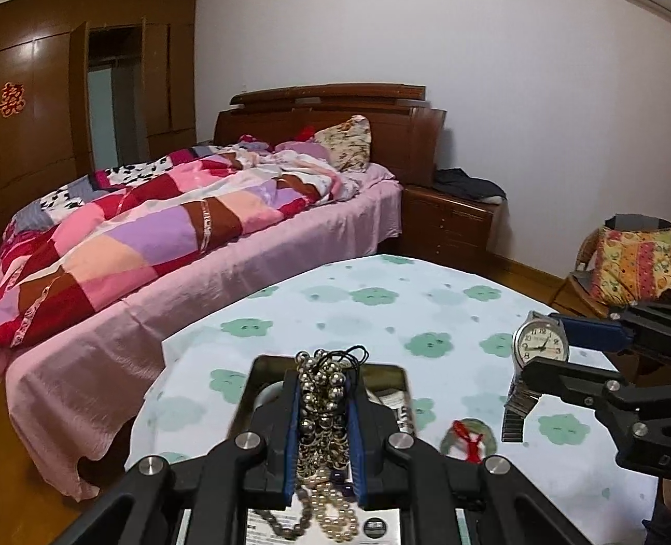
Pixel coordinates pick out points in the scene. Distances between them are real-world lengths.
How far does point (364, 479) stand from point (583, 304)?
129.3 cm

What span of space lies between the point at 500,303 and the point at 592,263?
3.330ft

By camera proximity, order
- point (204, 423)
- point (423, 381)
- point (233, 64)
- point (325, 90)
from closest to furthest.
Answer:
point (204, 423)
point (423, 381)
point (325, 90)
point (233, 64)

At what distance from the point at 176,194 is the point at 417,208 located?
1.209m

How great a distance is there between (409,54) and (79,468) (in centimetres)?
254.8

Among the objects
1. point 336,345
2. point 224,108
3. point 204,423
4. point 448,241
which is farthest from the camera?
point 224,108

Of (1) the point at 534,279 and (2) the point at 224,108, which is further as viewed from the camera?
(2) the point at 224,108

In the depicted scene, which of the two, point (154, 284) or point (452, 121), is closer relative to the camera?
point (154, 284)

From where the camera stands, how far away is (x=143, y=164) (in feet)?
5.947

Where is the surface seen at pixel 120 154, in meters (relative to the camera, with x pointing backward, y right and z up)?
(-2.943, -2.493, 1.452)

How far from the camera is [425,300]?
18.13 inches

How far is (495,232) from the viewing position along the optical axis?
165.4 cm

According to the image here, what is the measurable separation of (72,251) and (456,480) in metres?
0.984

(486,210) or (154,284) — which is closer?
(154,284)

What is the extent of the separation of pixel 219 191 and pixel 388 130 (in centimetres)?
111.2

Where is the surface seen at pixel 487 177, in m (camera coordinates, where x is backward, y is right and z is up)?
(-1.730, 0.922, 0.591)

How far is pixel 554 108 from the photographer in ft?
4.320

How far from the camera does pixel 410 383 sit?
32.6 centimetres

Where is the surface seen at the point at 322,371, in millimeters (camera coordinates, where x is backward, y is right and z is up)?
(-112, -5, -36)

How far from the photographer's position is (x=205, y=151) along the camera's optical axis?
6.965 feet

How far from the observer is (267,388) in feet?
0.957

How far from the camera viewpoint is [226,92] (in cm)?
266.5

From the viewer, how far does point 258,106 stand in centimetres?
235.6
